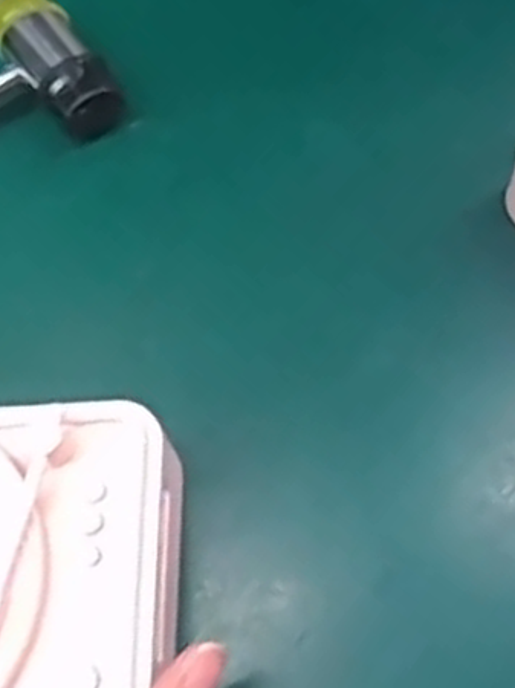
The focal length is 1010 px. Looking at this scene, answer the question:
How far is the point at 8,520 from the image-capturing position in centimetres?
32.1

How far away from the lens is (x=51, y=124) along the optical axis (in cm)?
41.6

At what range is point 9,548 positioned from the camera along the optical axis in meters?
0.319

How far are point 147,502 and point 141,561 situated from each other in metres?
0.017

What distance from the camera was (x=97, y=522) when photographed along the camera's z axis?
323mm

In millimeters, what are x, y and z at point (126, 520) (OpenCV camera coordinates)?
(-37, 50, 322)

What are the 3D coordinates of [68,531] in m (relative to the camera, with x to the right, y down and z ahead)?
(-0.053, 0.052, 0.322)

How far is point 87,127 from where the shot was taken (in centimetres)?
41.4

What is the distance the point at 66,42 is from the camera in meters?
0.413

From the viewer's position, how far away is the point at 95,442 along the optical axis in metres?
0.330

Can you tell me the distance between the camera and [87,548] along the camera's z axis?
0.320m

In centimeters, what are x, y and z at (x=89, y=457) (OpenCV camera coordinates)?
(-4.9, 3.2, 32.9)

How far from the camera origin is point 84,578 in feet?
1.042
